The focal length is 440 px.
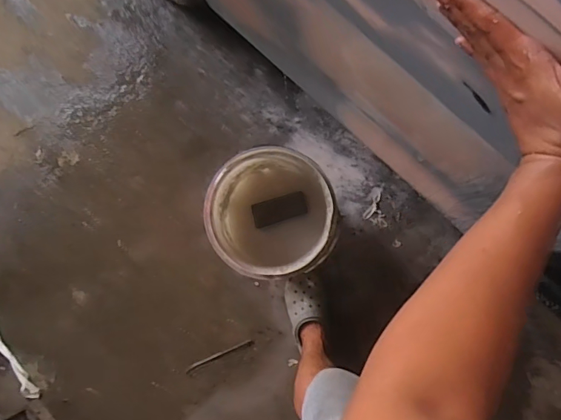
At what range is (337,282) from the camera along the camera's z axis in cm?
128.1

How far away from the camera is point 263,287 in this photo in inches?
50.93

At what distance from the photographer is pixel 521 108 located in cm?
36.6

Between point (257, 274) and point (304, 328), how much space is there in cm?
29.7

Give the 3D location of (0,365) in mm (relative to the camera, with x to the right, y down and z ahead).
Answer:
(-850, 473, 1346)

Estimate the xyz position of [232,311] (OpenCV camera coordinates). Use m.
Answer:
(-0.139, 0.296, 1.291)

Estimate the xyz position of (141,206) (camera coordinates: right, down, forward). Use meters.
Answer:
(-0.417, -0.012, 1.326)

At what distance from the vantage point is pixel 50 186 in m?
1.345

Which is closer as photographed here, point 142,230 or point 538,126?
point 538,126

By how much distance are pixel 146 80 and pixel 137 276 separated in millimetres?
591

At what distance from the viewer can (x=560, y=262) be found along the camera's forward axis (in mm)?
936

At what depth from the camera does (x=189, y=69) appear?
1.331 m

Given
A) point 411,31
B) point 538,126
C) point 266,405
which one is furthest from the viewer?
point 266,405

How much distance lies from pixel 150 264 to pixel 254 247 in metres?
0.338

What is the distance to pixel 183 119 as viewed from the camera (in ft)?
4.376

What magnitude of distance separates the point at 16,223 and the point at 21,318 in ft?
0.950

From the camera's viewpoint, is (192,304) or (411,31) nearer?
(411,31)

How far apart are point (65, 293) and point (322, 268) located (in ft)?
2.583

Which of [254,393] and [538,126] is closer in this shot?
[538,126]

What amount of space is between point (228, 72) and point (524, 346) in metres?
1.159

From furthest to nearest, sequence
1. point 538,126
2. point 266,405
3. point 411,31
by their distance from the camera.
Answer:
point 266,405 > point 411,31 > point 538,126

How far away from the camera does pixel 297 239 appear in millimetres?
1209

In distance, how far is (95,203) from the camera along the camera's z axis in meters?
1.332
